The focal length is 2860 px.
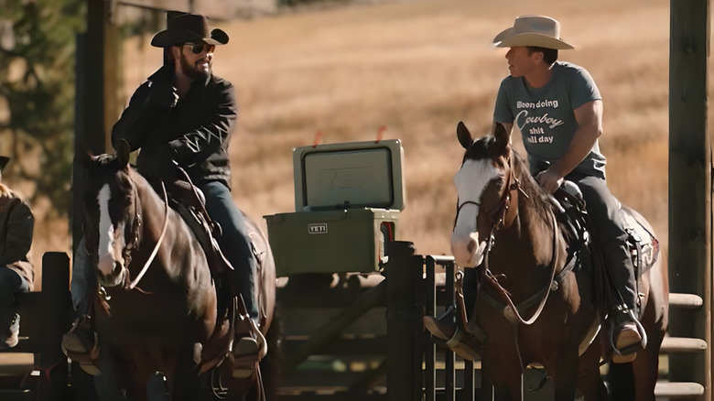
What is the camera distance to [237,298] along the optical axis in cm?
1695

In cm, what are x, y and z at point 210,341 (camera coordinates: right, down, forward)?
(-85, 82, 1670)

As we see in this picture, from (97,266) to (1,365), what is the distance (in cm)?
738

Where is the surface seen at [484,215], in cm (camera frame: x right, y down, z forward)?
(66, 8, 1487)

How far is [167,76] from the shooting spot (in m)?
17.8

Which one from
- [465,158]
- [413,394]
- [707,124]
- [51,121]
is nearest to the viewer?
[465,158]

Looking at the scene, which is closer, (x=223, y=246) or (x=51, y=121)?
(x=223, y=246)

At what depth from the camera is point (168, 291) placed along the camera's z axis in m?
16.2

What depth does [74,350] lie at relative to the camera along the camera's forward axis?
16.0m

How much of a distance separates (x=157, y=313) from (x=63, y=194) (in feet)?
141

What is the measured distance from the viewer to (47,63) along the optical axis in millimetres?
59531

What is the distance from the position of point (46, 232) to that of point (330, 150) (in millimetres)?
40400

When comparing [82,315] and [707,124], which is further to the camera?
[707,124]

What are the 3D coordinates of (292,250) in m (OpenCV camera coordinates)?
(-0.46, 0.36, 20.42)

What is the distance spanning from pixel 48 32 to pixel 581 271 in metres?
41.0

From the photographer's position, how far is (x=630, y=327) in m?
16.6

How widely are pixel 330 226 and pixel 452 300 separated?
1.37 m

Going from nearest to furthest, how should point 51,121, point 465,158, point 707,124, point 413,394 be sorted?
point 465,158 → point 413,394 → point 707,124 → point 51,121

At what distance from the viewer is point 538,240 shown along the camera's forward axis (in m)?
16.0

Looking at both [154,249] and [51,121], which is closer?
[154,249]

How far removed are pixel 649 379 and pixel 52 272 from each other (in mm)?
4117

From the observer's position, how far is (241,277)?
55.8 ft

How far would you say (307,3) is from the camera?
69.1 feet
